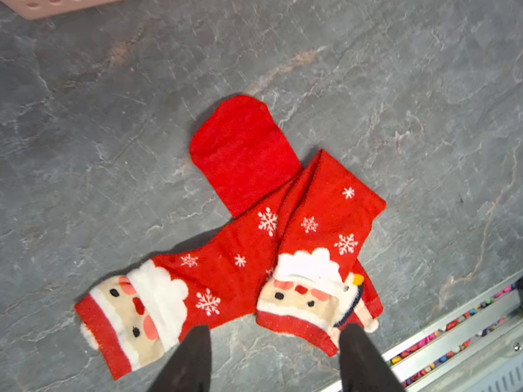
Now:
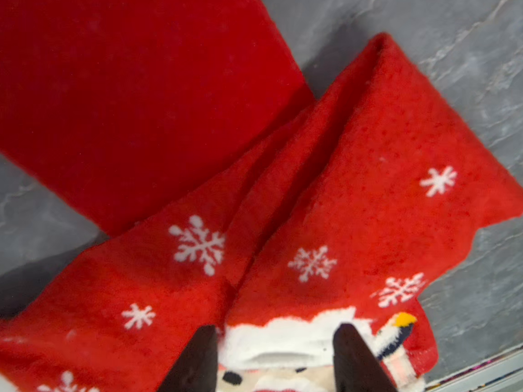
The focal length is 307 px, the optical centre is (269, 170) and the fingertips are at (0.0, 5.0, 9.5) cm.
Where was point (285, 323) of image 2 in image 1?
[301, 253]
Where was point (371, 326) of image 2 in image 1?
[339, 271]
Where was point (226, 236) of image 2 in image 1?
[278, 216]
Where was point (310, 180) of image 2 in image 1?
[304, 192]
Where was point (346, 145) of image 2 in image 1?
[315, 179]
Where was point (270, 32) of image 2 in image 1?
[290, 150]
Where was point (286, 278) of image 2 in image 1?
[300, 230]
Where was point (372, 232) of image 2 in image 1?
[329, 212]
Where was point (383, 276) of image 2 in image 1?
[337, 234]
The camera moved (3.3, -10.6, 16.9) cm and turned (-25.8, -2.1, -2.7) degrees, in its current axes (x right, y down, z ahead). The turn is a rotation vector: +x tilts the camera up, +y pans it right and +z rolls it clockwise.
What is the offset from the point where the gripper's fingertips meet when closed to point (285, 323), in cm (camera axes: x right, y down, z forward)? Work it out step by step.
Same point in image 1: (301, 253)
Lens distortion: small
Corrected for the turn = (301, 253) rotated by (25.8, 2.1, 2.7) degrees = (311, 114)
Shift in y = 114 - 323 = -209 px
Pixels from centre = 114 - 170 = -56 px
Depth = (focal length * move down - pixels from centre * move ahead) / shift = (307 * (-10.6) - (-56) * 16.9) / (-209) = (-3254.2 - (-946.4)) / (-209) = -2307.8 / (-209) = 11.0 cm
Right of the camera ≈ 0.6 cm
Down from the camera ≈ 5.2 cm
From the fingertips = (right, down, depth) - fingertips = (0.6, 5.2, 11.0) - (0.0, 5.0, 9.5) = (0.6, 0.2, 1.5) cm
Between the fingers? maybe
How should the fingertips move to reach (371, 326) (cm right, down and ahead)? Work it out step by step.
Same point in image 1: (339, 271)
Lens distortion: small
Corrected for the turn = (339, 271) rotated by (25.8, 2.1, 2.7) degrees = (346, 133)
Shift in y = 133 - 326 = -193 px
Pixels from centre = 133 - 170 = -37 px
Depth = (focal length * move down - pixels from centre * move ahead) / shift = (307 * (-10.6) - (-37) * 16.9) / (-193) = (-3254.2 - (-625.3)) / (-193) = -2628.9 / (-193) = 13.6 cm
Right of the camera ≈ 4.5 cm
Down from the camera ≈ 6.5 cm
From the fingertips = (right, down, depth) - fingertips = (4.5, 6.5, 13.6) - (0.0, 5.0, 9.5) = (4.5, 1.5, 4.1) cm
Between the fingers? no
